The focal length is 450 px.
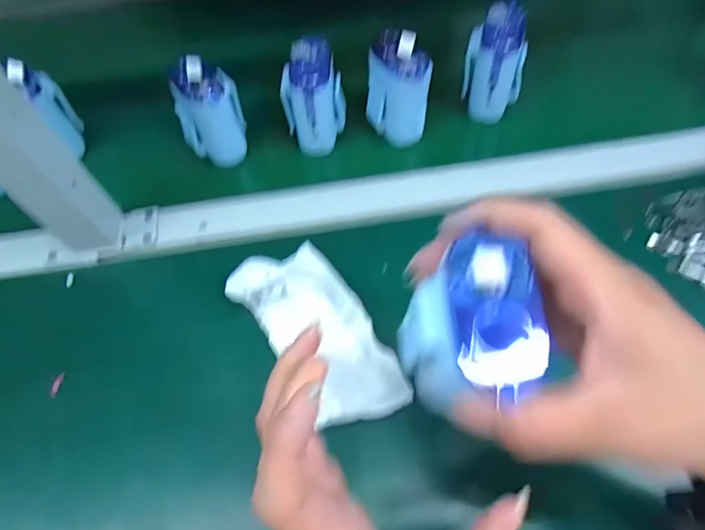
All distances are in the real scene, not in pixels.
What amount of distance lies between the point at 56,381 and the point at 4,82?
0.691 ft

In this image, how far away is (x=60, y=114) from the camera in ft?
1.450

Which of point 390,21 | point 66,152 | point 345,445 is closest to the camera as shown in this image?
point 66,152

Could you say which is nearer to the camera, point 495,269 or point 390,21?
point 495,269

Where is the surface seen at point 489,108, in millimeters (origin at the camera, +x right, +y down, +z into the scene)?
(137, -156, 446)

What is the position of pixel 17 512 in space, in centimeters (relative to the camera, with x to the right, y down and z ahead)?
(-22.2, 16.4, 29.7)

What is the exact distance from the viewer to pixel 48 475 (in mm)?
310

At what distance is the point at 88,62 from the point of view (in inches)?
23.00

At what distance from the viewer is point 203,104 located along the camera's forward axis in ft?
1.335

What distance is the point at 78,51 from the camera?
572 millimetres

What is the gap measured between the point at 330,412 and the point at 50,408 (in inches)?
8.39

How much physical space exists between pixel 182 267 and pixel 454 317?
0.311 meters

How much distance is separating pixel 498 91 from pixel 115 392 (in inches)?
16.84

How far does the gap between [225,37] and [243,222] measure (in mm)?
396

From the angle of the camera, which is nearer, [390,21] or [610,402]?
[610,402]

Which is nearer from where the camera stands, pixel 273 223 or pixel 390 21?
pixel 273 223

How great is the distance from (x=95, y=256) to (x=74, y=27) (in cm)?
34.8

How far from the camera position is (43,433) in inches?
12.74

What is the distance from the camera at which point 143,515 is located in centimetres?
29.4

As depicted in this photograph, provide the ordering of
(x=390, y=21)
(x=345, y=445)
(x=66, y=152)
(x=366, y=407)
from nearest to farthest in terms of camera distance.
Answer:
(x=366, y=407)
(x=66, y=152)
(x=345, y=445)
(x=390, y=21)

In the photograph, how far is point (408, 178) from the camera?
1.595 ft

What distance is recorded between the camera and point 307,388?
15.8 centimetres

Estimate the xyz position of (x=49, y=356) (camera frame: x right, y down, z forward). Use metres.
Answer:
(-0.238, 0.072, 0.351)
